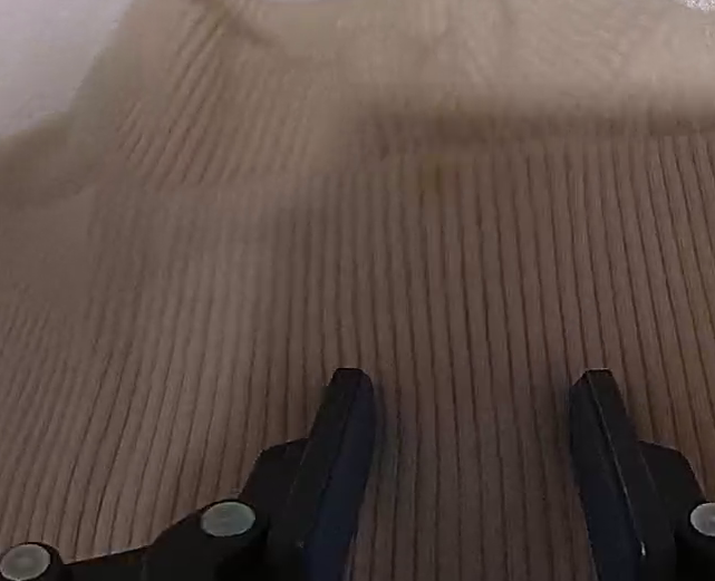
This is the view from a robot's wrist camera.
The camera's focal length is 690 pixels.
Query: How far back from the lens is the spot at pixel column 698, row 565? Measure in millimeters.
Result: 67
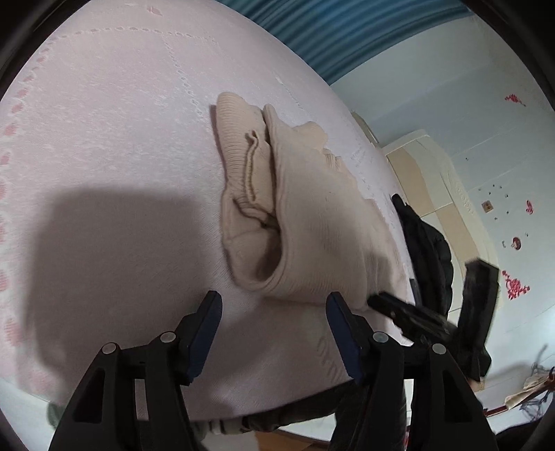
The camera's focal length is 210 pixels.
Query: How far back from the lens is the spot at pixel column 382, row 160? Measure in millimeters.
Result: 1320
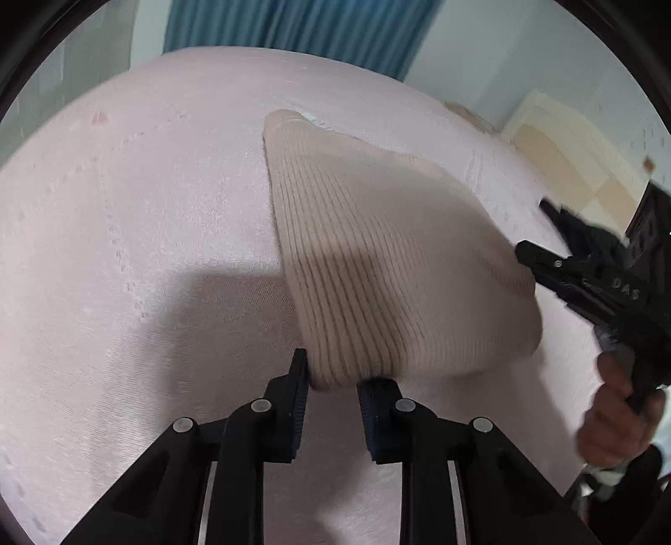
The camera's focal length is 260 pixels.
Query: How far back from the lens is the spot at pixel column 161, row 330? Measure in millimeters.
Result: 134
